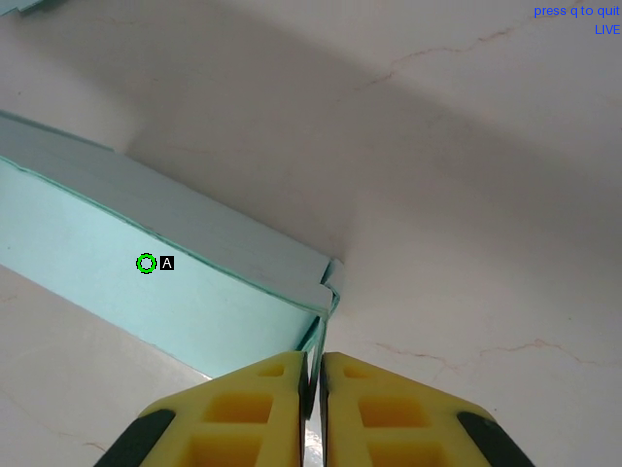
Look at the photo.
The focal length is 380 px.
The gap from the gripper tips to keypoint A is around 6.2cm.
